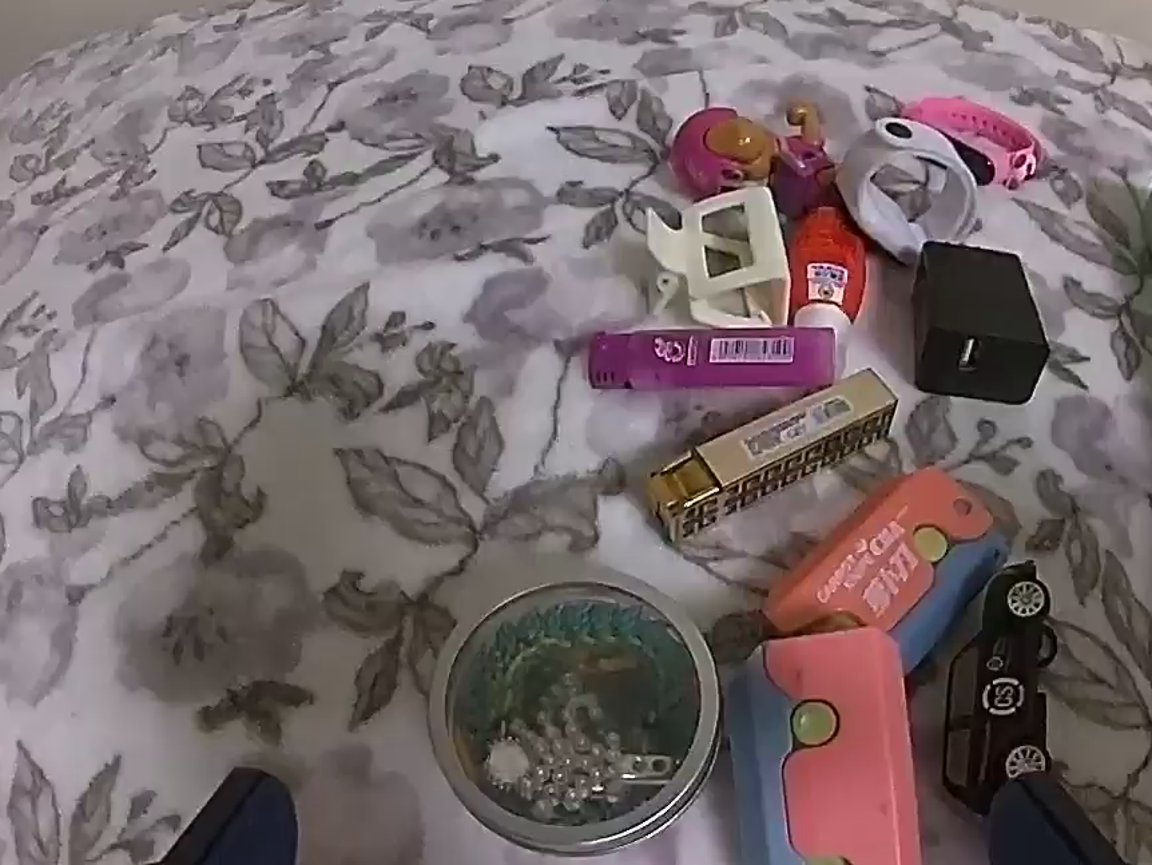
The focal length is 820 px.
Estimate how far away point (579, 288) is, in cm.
29.4
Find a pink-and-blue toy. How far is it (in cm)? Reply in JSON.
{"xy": [822, 776], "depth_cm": 17.8}
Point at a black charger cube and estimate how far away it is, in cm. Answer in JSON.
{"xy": [978, 324], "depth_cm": 24.1}
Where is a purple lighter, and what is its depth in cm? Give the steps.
Location: (711, 357)
Endpoints: (587, 359), (837, 357)
Size in pixels = √((837 - 587)² + (359 - 357)²) = 250 px
True size ≈ 8.1 cm
Distance from the camera = focal length · true size / size in pixels = 820 · 8.1 / 250 = 26.6 cm
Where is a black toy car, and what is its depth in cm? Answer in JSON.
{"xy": [1005, 695], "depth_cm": 18.4}
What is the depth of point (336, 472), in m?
0.261
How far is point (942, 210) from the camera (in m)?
0.284
